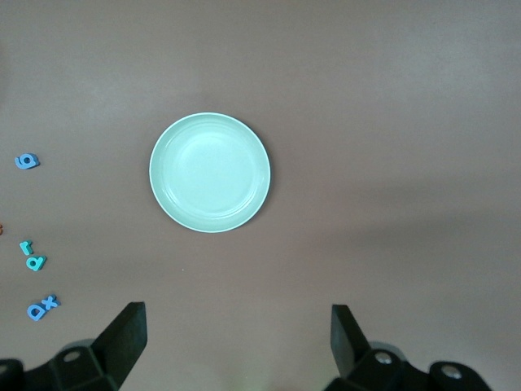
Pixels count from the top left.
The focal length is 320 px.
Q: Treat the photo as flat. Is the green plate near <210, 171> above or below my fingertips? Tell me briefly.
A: The green plate near <210, 171> appears above the fingertips in the photo.
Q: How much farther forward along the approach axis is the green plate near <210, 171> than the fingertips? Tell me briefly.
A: 381mm ahead.
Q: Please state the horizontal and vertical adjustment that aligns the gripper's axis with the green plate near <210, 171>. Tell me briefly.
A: You'd move 74mm left and 59mm up.
